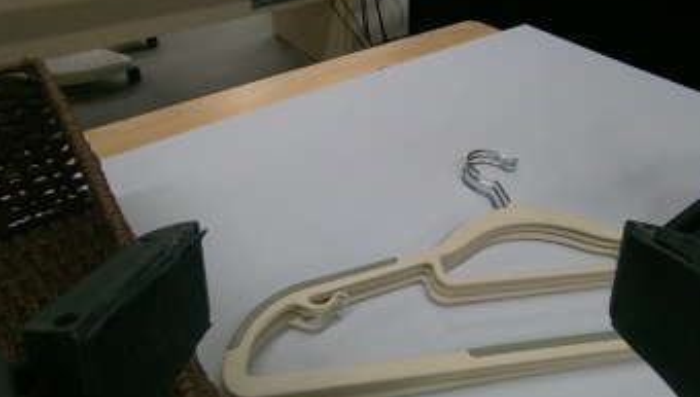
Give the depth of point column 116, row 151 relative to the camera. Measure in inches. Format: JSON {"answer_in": 17.7}
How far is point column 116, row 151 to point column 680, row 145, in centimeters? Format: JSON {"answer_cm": 56.5}
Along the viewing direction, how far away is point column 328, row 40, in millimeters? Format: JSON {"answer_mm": 1878}
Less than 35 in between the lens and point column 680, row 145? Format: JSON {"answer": true}
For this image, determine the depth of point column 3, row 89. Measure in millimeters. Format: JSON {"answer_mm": 288}
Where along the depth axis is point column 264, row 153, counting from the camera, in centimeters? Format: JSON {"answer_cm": 42.2}
